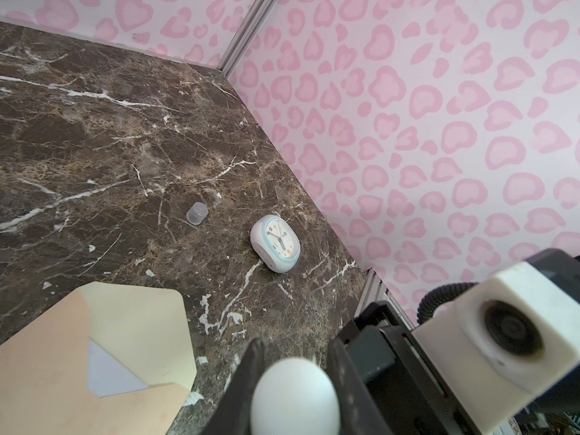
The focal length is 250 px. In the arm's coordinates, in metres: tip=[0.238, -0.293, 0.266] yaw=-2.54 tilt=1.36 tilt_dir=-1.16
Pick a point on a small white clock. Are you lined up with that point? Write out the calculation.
Small white clock: at (275, 242)
Going straight down, the gripper lands at: (292, 354)
Error right in the image ≈ 0.146 m (as if seen from straight overhead; perspective puts the point's pixel left of the landing spot)
Error up in the image ≈ 0.265 m
Image right, in the arm's axes = (cos(yaw), sin(yaw)) = (cos(-2.54), sin(-2.54)) = (-0.824, -0.566)
Image up, in the arm's axes = (-sin(yaw), cos(yaw)) = (0.566, -0.824)
Move = error right × image right + error up × image up = 0.146 × (-0.824, -0.566) + 0.265 × (0.566, -0.824) = (0.030, -0.301) m
Goal = tip + move = (0.238, -0.293) + (0.030, -0.301) = (0.268, -0.594) m
Length of the move = √(0.030² + (-0.301)²) = 0.302 m
Lined up (within 0.02 m)? 0.302 ≥ 0.02, so no
